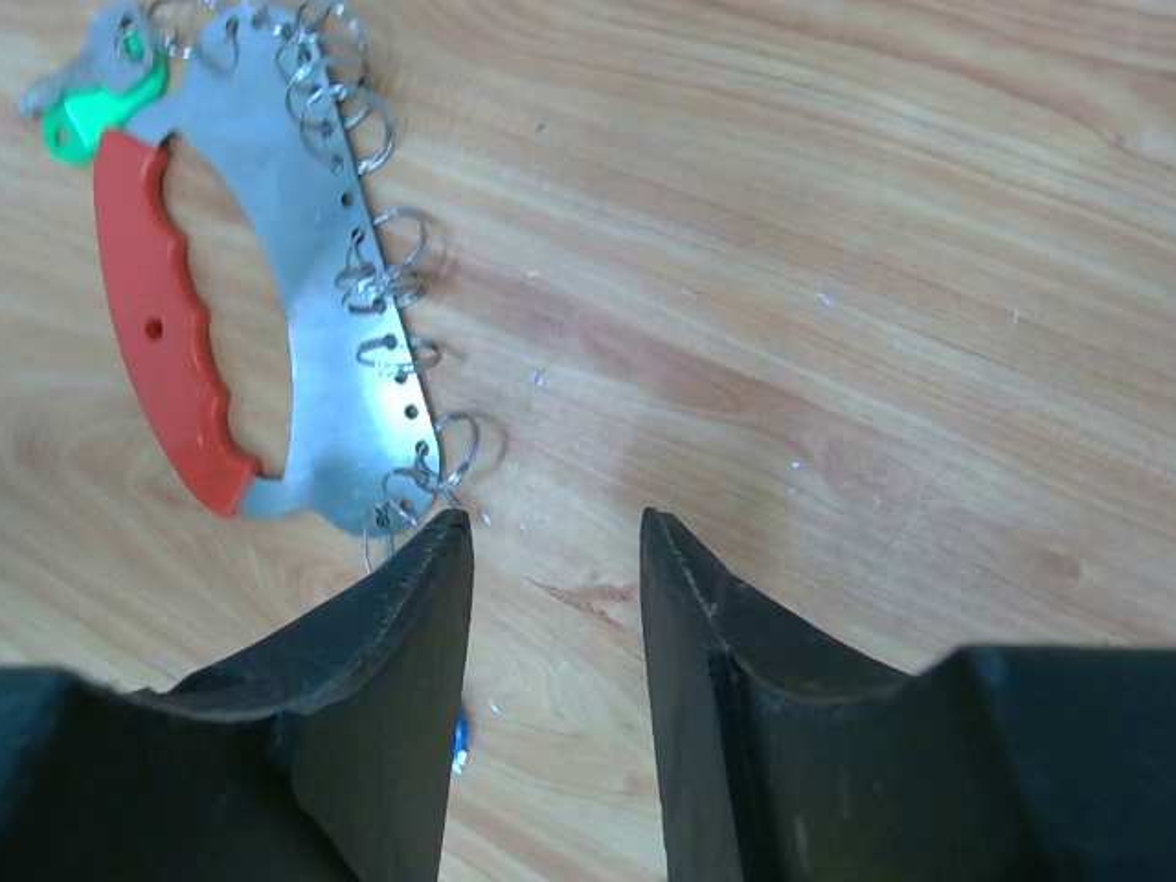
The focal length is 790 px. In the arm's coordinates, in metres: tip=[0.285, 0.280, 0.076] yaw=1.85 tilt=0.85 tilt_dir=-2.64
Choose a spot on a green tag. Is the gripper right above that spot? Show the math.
Green tag: pixel (98, 114)
Spot straight below the gripper: (592, 491)
Gap right in the picture ≈ -0.148 m
Gap up in the picture ≈ 0.110 m
Picture right, in the arm's axes = (cos(yaw), sin(yaw)) = (cos(1.85), sin(1.85)) = (-0.276, 0.961)
Picture up, in the arm's axes = (-sin(yaw), cos(yaw)) = (-0.961, -0.276)
Move = gap right * picture right + gap up * picture up = -0.148 * (-0.276, 0.961) + 0.110 * (-0.961, -0.276) = (-0.065, -0.173) m
Goal = tip + move = (0.285, 0.280) + (-0.065, -0.173) = (0.220, 0.107) m
Length of the move = sqrt((-0.065)^2 + (-0.173)^2) = 0.185 m
Lined up (within 0.02 m)? 0.185 >= 0.02, so no
